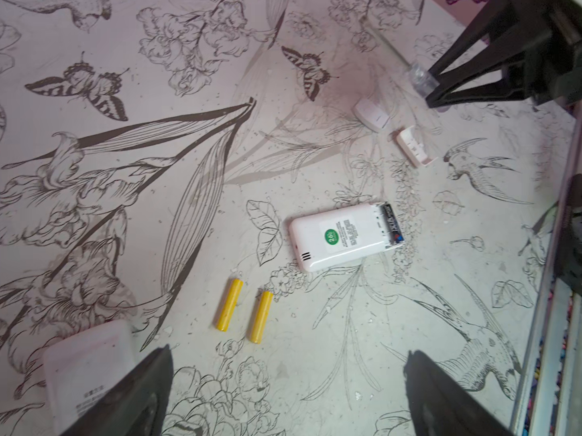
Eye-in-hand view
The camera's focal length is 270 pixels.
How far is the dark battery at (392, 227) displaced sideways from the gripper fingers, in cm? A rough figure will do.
12 centimetres to the right
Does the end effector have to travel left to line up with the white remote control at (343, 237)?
no
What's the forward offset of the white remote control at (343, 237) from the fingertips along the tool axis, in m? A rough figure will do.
0.18 metres
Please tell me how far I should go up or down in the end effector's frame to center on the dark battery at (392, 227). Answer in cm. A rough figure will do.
6 centimetres down
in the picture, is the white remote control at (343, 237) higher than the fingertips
yes
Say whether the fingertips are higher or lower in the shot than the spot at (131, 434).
higher
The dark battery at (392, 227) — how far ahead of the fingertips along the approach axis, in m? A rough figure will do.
0.21 metres
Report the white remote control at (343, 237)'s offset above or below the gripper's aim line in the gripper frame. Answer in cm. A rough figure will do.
6 centimetres down
